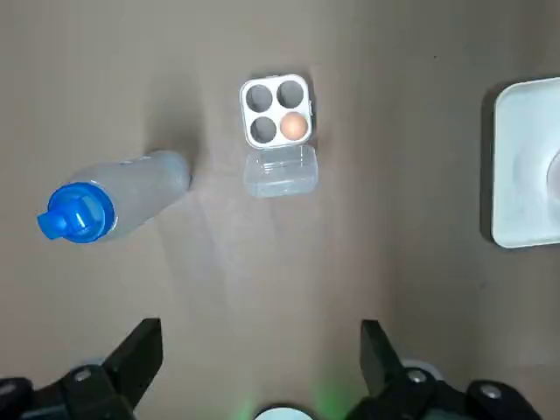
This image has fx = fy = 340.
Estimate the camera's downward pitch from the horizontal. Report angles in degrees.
76 degrees
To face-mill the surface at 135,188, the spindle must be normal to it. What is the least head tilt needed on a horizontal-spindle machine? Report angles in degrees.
4 degrees
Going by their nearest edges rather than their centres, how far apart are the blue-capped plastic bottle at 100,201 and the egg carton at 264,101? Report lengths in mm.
107 millimetres
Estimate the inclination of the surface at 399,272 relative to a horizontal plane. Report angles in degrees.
0 degrees
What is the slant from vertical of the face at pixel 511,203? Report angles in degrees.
89 degrees
